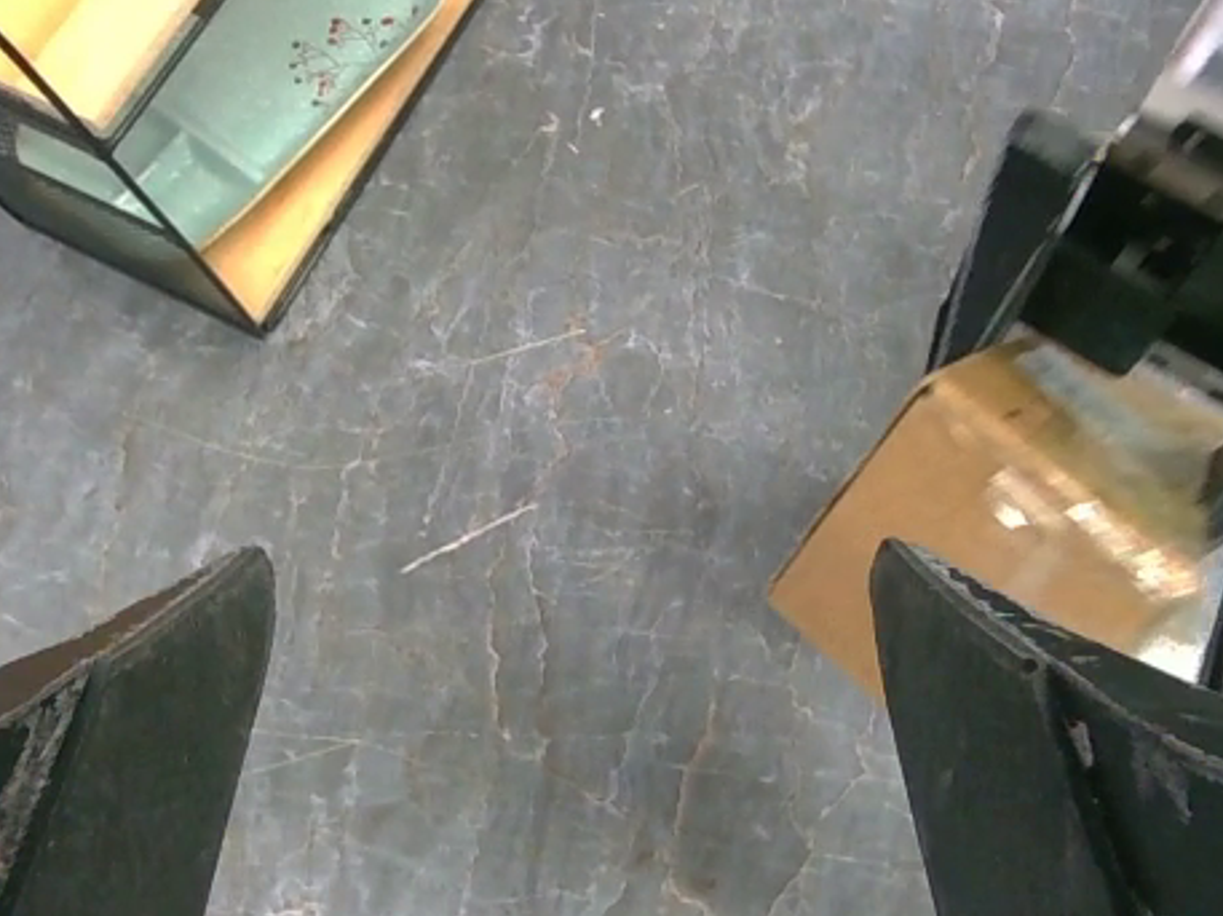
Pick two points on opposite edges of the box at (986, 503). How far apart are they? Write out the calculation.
Actual size ≈ 7.3 cm
Edges: (889, 430), (1157, 634)
Apparent size = √((1157 − 889)² + (634 − 430)²) = 337 px
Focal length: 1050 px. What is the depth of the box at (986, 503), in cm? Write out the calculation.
Distance = focal length × actual size ÷ apparent size = 1050 × 7.3 ÷ 337 = 22.7 cm
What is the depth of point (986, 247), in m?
0.28
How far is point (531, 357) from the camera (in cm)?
50.4
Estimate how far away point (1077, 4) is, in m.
0.55
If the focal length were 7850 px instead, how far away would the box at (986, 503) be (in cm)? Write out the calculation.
Distance = focal length × actual size ÷ apparent size = 7850 × 7.3 ÷ 337 = 170.0 cm
